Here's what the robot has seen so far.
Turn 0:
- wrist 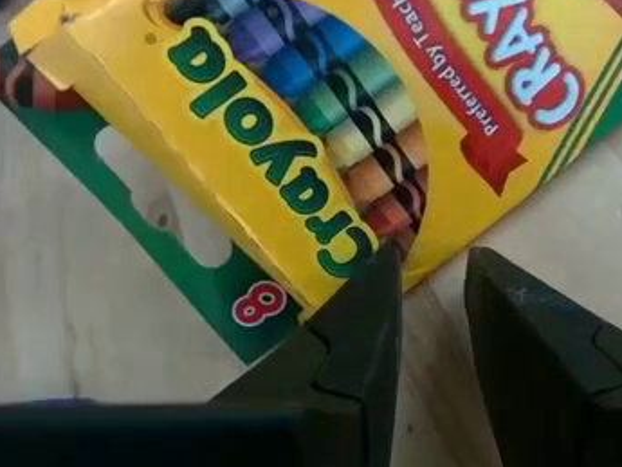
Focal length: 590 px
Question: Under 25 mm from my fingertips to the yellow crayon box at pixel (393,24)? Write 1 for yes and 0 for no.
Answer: 0

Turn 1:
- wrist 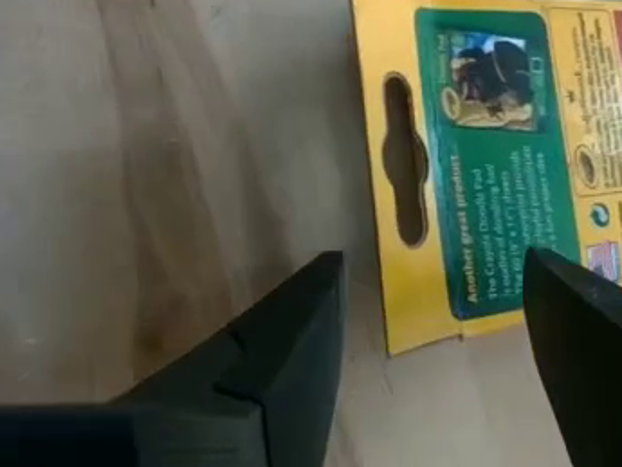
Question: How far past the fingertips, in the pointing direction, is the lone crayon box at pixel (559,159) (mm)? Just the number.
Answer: 24

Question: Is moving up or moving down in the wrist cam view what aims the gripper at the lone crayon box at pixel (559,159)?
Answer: up

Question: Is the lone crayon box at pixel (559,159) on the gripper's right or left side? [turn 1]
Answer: right

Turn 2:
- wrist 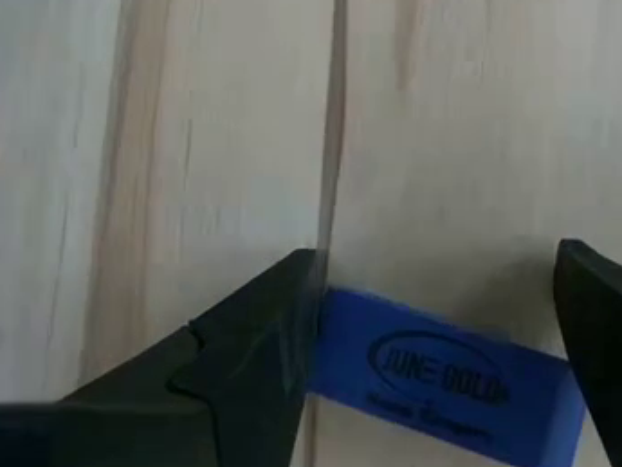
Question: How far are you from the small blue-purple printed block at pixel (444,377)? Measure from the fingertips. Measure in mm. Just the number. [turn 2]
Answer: 19

